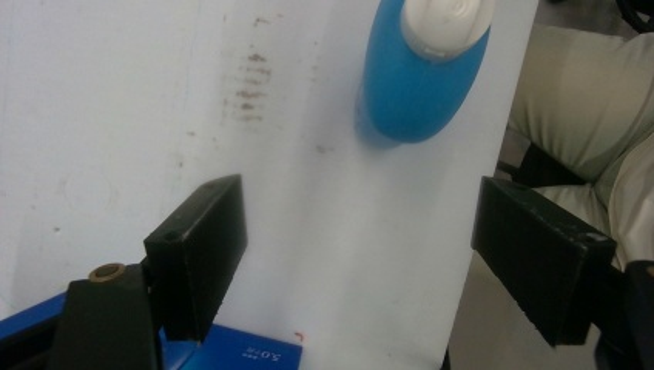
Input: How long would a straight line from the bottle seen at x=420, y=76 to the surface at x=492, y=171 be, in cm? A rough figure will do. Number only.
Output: 21
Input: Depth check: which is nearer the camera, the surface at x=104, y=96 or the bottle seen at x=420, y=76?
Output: bottle seen at x=420, y=76
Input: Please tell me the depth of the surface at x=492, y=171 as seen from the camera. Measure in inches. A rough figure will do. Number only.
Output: 12
